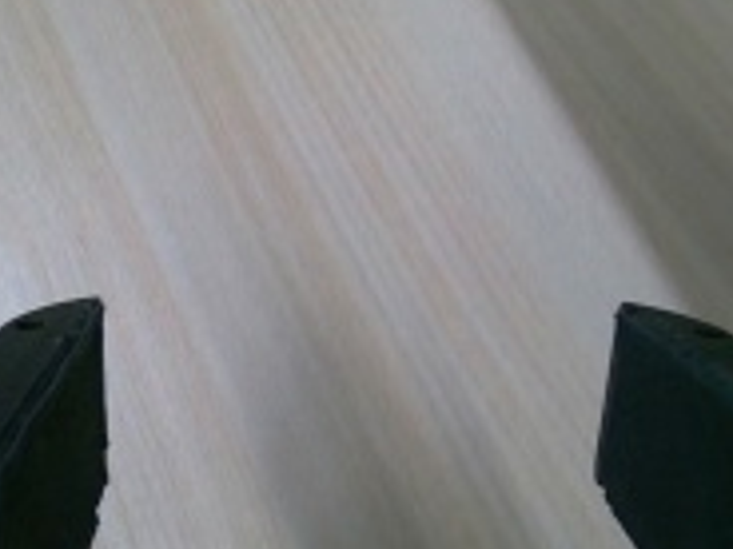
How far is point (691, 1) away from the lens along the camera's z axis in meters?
0.169

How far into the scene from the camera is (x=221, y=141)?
16.5 centimetres

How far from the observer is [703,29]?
6.58 inches

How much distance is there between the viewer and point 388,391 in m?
0.150

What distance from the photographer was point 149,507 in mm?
145

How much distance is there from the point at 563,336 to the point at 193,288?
0.066 m

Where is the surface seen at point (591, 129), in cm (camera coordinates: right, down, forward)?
(4.0, -2.6, 16.2)

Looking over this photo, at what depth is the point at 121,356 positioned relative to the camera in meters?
0.153

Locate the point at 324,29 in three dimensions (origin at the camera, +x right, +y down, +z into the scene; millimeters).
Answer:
(-9, -48, 171)

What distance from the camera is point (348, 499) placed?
0.145m

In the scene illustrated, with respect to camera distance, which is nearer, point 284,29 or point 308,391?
point 308,391

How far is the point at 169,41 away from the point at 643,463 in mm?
124

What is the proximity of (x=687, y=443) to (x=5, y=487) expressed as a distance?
0.062m

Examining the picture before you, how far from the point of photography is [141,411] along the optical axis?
0.150m

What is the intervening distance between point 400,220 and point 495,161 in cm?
2.1

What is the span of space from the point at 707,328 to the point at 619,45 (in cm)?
8.8

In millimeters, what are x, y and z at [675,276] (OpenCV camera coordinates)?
(52, 0, 154)

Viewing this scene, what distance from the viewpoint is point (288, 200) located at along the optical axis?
6.33 inches

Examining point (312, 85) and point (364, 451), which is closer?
point (364, 451)

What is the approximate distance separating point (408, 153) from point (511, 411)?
5.1cm
